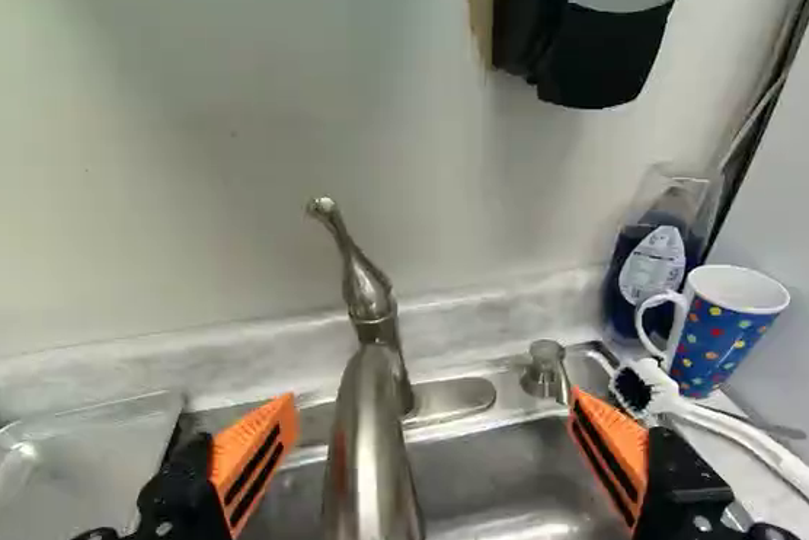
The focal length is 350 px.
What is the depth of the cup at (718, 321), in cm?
36.1
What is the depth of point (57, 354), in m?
0.40
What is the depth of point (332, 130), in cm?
32.8
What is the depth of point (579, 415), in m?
0.17
